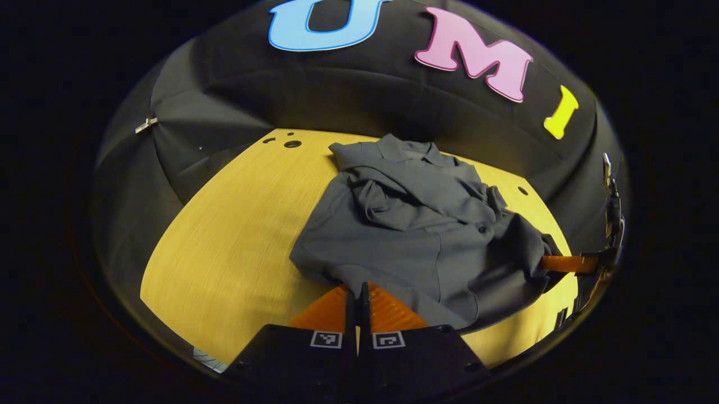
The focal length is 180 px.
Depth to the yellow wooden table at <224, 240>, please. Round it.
The camera is 9 inches from the yellow wooden table at <224, 240>.

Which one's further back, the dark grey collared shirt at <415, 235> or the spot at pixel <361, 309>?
Probably the dark grey collared shirt at <415, 235>.

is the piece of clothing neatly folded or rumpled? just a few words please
rumpled, not neatly folded

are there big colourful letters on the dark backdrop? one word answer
yes

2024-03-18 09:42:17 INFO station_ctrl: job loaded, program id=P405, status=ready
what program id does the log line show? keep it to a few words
program id P405

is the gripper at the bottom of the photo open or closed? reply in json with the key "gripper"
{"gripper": "closed"}

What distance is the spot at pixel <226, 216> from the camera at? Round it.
I'd estimate 10 inches.

